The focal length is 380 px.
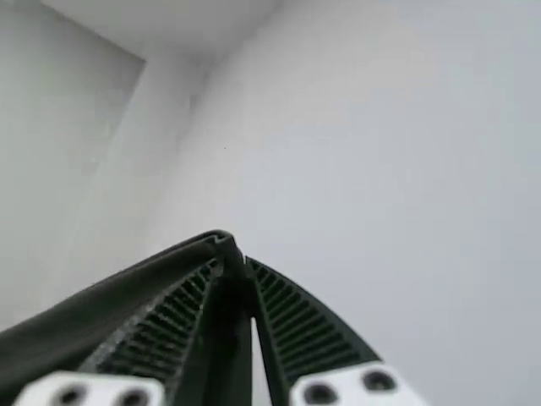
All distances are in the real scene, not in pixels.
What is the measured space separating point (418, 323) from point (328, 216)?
0.575 ft

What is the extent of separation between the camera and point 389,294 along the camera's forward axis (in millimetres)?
372

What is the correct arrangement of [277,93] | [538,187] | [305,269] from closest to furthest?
[538,187] < [305,269] < [277,93]

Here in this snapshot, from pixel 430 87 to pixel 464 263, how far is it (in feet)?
0.66

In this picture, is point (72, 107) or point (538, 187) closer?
point (538, 187)

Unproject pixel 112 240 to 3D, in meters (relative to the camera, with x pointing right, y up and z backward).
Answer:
(-0.411, -0.113, -1.029)

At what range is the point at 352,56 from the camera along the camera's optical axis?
22.20 inches

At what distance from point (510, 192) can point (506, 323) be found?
0.10 meters

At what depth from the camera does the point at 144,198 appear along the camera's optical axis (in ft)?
3.49

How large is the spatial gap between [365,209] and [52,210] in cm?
90.5

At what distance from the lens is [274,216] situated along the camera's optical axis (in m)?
0.57

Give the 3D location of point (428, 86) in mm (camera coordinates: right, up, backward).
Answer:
(179, 123, -427)

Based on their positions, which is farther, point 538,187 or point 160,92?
point 160,92

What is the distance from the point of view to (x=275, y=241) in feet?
1.80

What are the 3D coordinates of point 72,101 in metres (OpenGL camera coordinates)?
(-0.530, 0.266, -1.054)

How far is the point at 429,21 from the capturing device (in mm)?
462

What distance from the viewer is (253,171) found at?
0.68 metres

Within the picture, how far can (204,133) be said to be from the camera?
37.23 inches

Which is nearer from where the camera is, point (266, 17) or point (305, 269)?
point (305, 269)

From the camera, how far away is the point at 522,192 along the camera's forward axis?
30.6 centimetres

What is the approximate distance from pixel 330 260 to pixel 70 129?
2.931 ft

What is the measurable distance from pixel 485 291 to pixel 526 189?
86 mm

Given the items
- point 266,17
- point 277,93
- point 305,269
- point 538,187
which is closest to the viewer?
point 538,187
